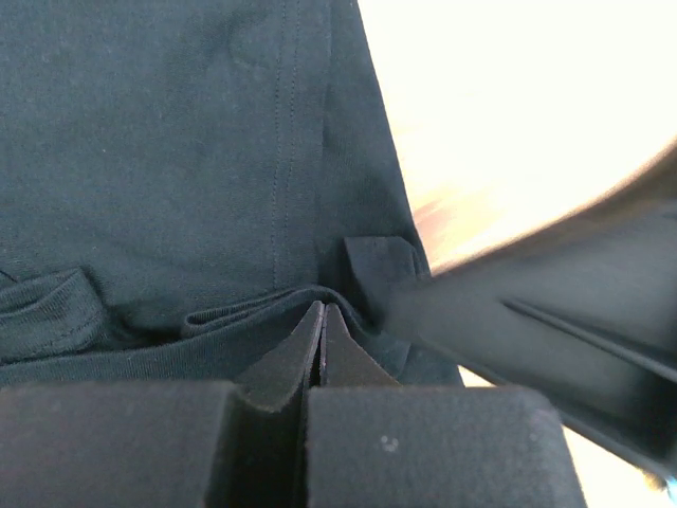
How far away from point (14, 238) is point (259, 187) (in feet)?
0.251

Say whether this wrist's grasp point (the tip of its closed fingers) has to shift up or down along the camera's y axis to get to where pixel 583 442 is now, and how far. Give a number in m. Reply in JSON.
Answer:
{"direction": "down", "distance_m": 0.107}

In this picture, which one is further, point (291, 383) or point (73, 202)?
point (73, 202)

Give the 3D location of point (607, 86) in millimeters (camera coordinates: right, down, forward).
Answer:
(172, -111, 264)

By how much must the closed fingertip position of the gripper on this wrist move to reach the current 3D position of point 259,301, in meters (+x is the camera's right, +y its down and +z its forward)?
(-0.023, -0.004, 0.001)

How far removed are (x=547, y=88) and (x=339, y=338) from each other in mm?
216

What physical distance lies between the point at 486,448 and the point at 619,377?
0.084 meters

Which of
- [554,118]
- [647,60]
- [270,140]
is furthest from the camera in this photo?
[647,60]

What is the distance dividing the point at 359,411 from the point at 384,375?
0.173 feet

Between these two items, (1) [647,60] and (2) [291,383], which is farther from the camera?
(1) [647,60]

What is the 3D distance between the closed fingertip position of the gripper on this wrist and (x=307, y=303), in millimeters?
9

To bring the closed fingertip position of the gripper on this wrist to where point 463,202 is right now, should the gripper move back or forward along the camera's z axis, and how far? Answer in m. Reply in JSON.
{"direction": "forward", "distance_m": 0.067}

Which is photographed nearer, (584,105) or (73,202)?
(73,202)

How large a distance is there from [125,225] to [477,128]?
0.572 ft

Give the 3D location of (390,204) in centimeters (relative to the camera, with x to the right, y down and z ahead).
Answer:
(2.1, -2.3, 17.9)

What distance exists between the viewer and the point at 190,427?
3.2 centimetres

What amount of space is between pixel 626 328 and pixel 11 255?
0.542 ft

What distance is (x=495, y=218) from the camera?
0.227 m

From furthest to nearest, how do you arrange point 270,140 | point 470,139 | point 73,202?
point 470,139 > point 270,140 > point 73,202

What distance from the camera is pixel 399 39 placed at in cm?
19.1

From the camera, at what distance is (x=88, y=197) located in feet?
0.421

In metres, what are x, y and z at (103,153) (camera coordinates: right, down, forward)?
(-0.076, -0.033, 0.131)

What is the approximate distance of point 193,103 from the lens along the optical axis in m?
0.143

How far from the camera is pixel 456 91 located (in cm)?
20.9

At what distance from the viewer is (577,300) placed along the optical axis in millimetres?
95

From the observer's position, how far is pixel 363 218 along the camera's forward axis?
0.571 feet

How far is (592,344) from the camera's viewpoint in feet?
0.310
